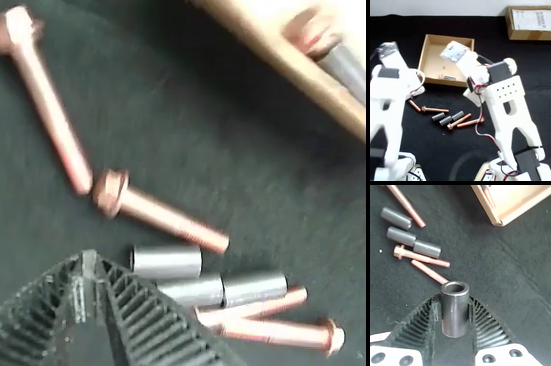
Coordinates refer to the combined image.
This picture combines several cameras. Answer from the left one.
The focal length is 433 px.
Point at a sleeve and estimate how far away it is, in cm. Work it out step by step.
Pixel: (166, 262)
Opposite edges: (129, 263), (202, 261)
Size in the image = √((202 - 129)² + (263 - 261)²) = 73 px
Real size ≈ 3.4 cm
Distance from the camera = focal length × real size / size in the image = 433 × 3.4 / 73 = 20.2 cm
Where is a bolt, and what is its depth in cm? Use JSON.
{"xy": [159, 214], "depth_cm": 19.0}
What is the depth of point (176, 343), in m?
0.10
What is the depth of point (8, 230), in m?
0.18
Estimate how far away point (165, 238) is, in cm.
19.6
